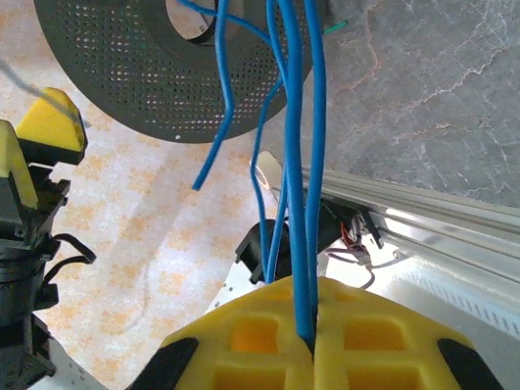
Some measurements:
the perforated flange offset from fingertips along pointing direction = 0.178 meters
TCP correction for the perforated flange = Left by 0.129 meters, up by 0.033 meters
